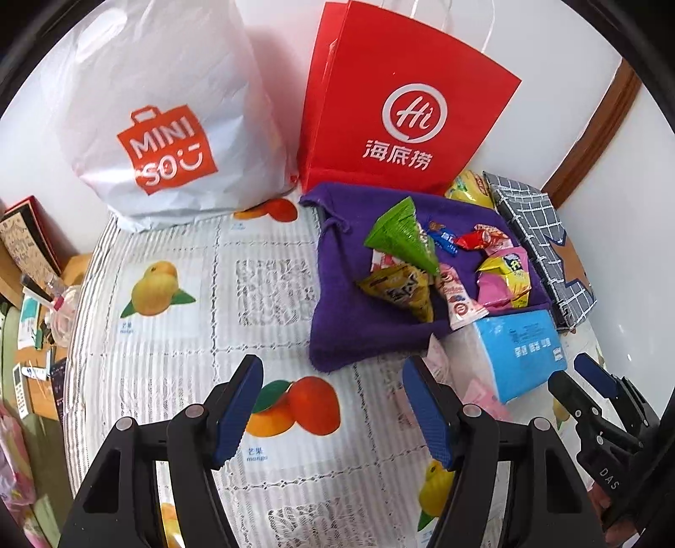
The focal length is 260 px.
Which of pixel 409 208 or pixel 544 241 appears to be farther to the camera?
pixel 544 241

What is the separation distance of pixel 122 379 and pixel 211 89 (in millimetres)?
263

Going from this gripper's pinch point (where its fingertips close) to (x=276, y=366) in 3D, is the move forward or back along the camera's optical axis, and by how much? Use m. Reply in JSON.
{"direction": "forward", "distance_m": 0.083}

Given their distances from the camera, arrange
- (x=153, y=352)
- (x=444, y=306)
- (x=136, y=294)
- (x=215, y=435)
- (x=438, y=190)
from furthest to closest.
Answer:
(x=438, y=190)
(x=444, y=306)
(x=136, y=294)
(x=153, y=352)
(x=215, y=435)

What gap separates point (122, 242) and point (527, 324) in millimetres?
486

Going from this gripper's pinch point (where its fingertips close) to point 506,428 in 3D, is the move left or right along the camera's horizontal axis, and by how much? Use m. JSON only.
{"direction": "right", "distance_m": 0.056}

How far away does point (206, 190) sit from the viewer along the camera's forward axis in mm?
240

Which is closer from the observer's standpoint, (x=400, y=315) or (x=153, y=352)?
(x=153, y=352)

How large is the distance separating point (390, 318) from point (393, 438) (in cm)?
11.6

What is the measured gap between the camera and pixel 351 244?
304mm

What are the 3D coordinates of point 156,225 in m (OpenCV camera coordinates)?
(-0.215, -0.082, 0.253)

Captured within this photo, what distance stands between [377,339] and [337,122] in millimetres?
237

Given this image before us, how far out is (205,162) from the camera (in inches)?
8.23

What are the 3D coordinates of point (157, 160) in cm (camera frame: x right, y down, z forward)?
(-17.4, -13.1, 18.7)

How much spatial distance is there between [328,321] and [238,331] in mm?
84

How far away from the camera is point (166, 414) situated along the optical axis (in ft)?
0.545

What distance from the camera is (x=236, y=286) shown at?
0.246 m

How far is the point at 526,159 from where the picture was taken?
0.434m

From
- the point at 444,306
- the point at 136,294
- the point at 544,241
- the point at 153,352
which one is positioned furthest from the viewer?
the point at 544,241

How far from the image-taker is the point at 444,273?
27.3 cm

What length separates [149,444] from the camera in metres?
0.055

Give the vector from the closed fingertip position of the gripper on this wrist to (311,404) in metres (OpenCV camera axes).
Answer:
(-0.018, 0.059, 0.072)

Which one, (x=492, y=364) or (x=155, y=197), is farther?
(x=155, y=197)

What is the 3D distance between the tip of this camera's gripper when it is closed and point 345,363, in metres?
0.099

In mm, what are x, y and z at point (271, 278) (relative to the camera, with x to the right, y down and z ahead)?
(-63, -15, 261)

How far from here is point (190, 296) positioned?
228 mm

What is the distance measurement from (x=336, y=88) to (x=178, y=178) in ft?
0.621
